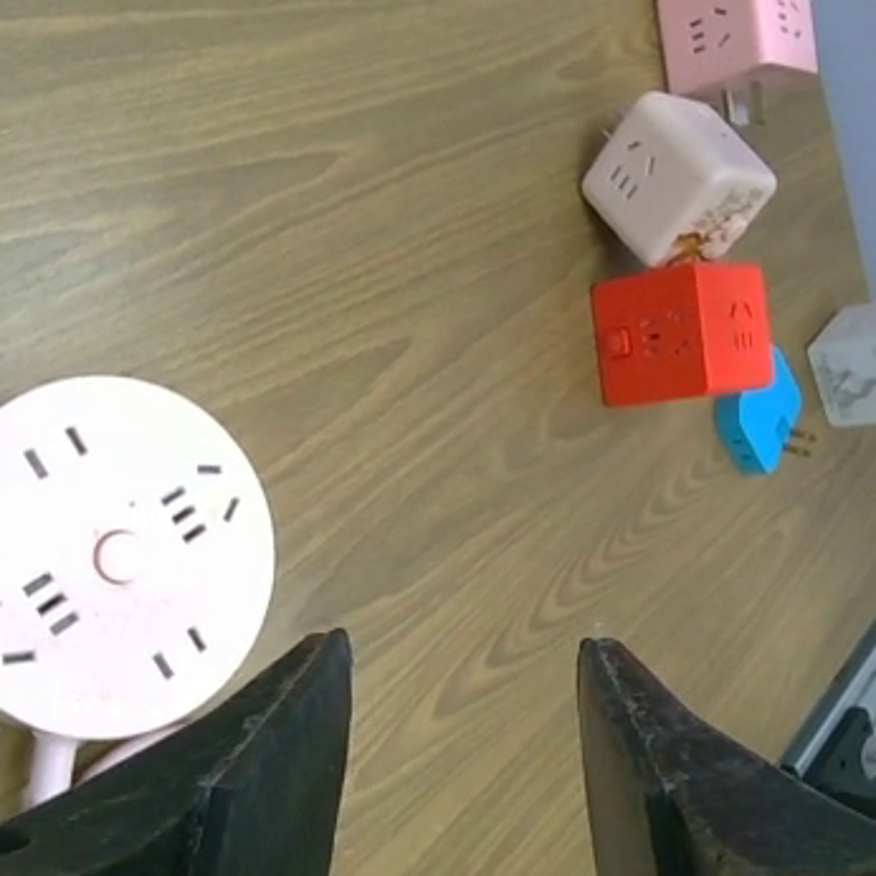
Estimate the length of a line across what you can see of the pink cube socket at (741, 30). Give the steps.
True size ~ 7.7 cm
Endpoints: (661, 42), (812, 20)
Apparent size = sqrt((812 - 661)**2 + (42 - 20)**2) = 153 px
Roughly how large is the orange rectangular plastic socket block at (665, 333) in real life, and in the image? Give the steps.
True size ~ 8.1 cm
Endpoints: (598, 342), (769, 320)
Apparent size = sqrt((769 - 598)**2 + (342 - 320)**2) = 172 px
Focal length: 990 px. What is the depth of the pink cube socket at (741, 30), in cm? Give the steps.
Depth = focal length * true size / apparent size = 990 * 7.7 / 153 = 49.8 cm
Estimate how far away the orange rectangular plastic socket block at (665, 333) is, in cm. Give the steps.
Depth = focal length * true size / apparent size = 990 * 8.1 / 172 = 46.6 cm
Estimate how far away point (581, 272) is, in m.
0.466
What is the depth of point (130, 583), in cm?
27.4
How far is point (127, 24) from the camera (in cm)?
30.5
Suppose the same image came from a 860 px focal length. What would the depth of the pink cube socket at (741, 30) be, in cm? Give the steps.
Depth = focal length * true size / apparent size = 860 * 7.7 / 153 = 43.3 cm
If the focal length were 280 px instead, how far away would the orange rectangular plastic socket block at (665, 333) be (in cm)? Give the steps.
Depth = focal length * true size / apparent size = 280 * 8.1 / 172 = 13.2 cm
